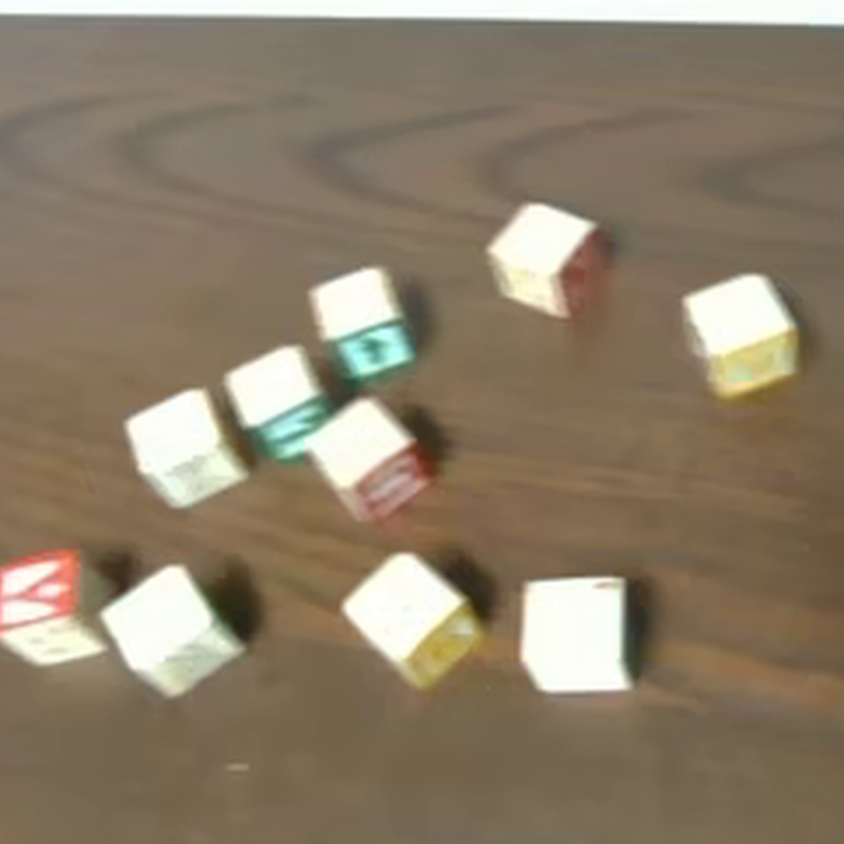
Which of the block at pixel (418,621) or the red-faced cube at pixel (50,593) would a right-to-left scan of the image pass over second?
The red-faced cube
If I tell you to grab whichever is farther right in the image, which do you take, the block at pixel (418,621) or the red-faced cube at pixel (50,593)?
The block
